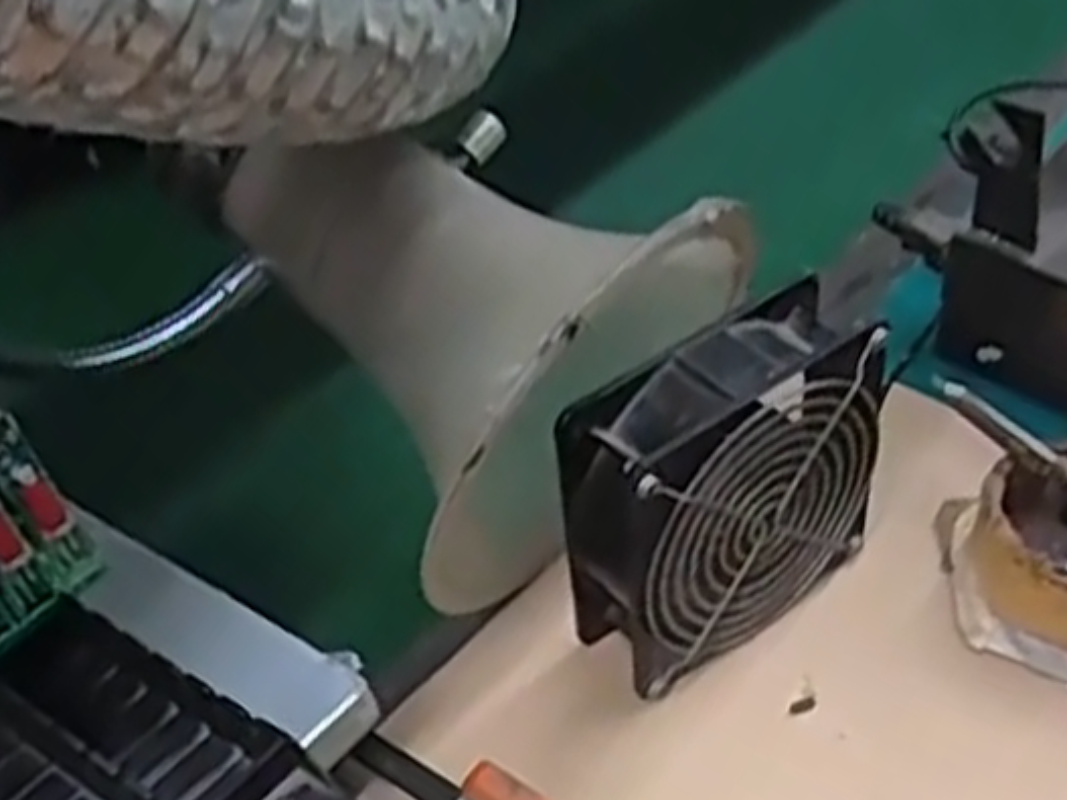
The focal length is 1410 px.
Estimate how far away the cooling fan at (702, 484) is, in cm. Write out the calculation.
Edge pixels: (569, 581), (885, 376)
Actual span ≈ 13.7 cm
Apparent span = √((885 - 569)² + (581 - 376)²) = 377 px
Distance from the camera = focal length · actual span / apparent span = 1410 · 13.7 / 377 = 51.2 cm
